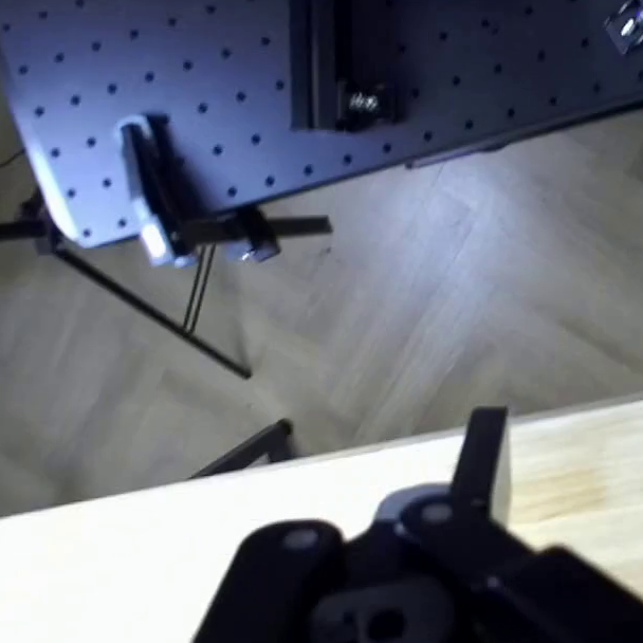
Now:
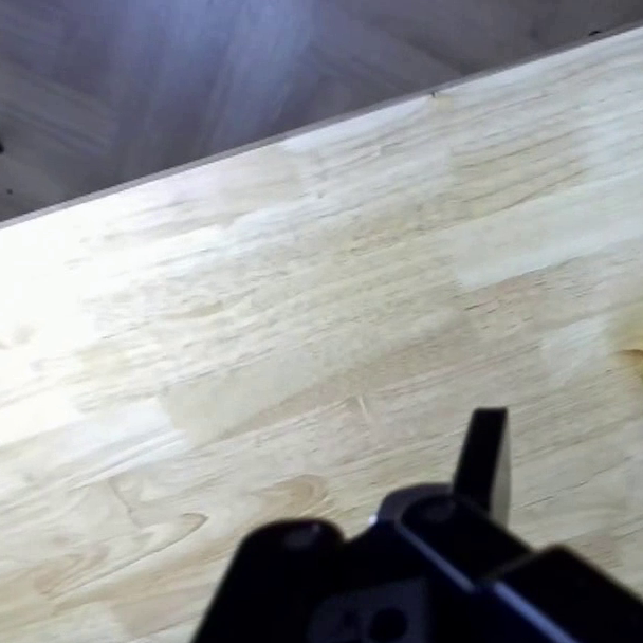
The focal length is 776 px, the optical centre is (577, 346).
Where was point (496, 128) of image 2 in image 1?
[532, 464]
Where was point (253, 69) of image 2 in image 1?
[437, 335]
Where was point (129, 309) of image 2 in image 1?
hidden
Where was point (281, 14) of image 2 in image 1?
[465, 296]
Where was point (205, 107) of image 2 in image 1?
[397, 360]
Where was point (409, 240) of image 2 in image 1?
hidden
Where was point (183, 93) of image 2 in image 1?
[383, 348]
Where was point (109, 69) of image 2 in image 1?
[334, 327]
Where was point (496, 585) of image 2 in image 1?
on the gripper
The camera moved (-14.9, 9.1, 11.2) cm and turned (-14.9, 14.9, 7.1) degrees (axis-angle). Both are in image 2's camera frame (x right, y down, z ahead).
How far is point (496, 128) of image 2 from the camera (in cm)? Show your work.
Same point in image 1: (532, 464)
Lens distortion: small
With the camera's turn undone = (532, 464) rotated by (14.9, -14.9, -7.1) degrees = (325, 279)
Parallax in x = 325 - 496 = -171 px
Pixels from centre = 325 - 577 = -252 px
Depth = (focal length × move right - pixels from centre × move ahead) / parallax = (776 × (-14.9) - (-252) × 11.2) / (-171) = (-11562.4 - (-2822.4)) / (-171) = -8740 / (-171) = 51.1 cm
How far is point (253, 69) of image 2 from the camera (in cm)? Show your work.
Same point in image 1: (437, 335)
Lens distortion: small
With the camera's turn undone = (437, 335) rotated by (14.9, -14.9, -7.1) degrees = (189, 150)
Parallax in y = 150 - 69 = 81 px
Pixels from centre = 150 - 346 = -196 px
Depth = (focal length × move down - pixels from centre × move ahead) / parallax = (776 × 9.1 - (-196) × 11.2) / 81 = (7061.6 - (-2195.2)) / 81 = 9256.8 / 81 = 114.3 cm
